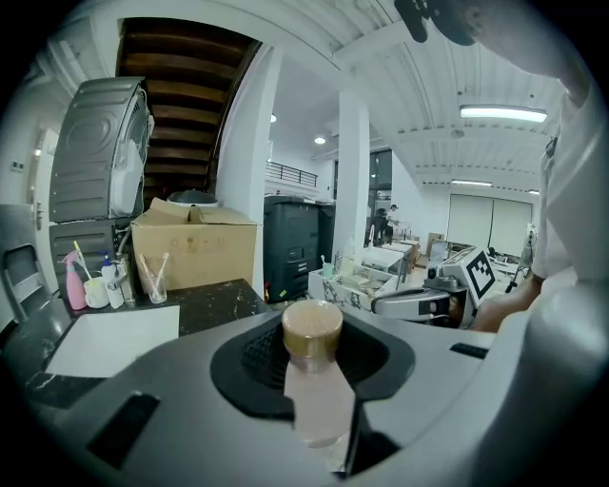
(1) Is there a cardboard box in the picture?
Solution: Yes, there is a cardboard box on the dark countertop.
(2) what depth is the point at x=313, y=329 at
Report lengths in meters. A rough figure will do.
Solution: about 0.07 m
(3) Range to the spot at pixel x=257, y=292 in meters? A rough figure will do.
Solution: about 0.97 m
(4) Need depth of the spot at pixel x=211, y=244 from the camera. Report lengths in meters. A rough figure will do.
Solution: about 0.54 m
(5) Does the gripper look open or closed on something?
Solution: It looks closed around the round, tan-topped object, though its fingertips are hard to make out.
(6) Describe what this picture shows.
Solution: A wide-angle view from a gripper shows a round, tan-topped object in front of it, with a dark counter, wooden stairs, stacked grey machines and a bright white workspace beyond.
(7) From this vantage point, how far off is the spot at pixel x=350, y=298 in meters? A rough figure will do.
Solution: about 0.71 m
